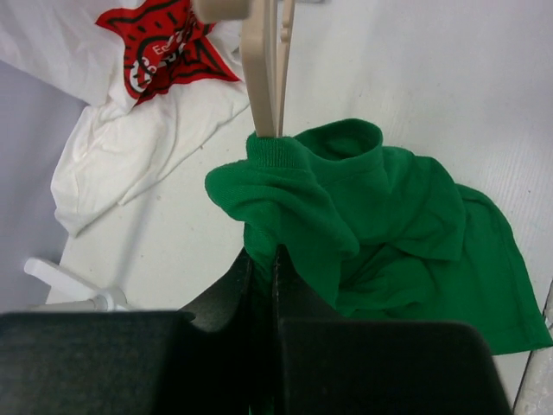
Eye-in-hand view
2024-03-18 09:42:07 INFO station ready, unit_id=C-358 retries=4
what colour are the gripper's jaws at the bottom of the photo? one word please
black
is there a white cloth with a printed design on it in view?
yes, there is
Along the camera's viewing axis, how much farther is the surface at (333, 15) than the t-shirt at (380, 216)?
Taking the t-shirt at (380, 216) as the reference, the surface at (333, 15) is farther away by 13.1 cm.
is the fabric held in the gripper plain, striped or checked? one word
plain
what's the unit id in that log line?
it's C-358
